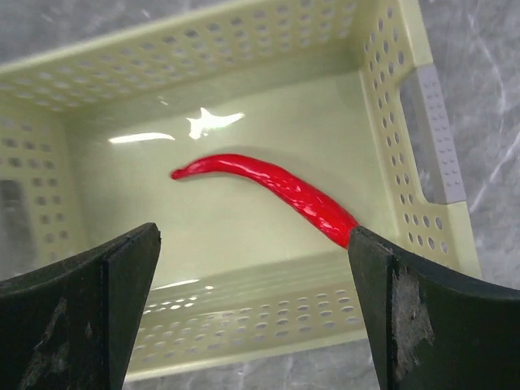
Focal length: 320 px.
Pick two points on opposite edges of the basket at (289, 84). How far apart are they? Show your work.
True size ~ 29.4 cm
Opposite edges: (18, 224), (452, 140)
Apparent size = sqrt((452 - 18)**2 + (224 - 140)**2) = 442 px
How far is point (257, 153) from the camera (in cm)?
26.7
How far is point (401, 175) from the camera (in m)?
0.229
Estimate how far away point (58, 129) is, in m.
0.275
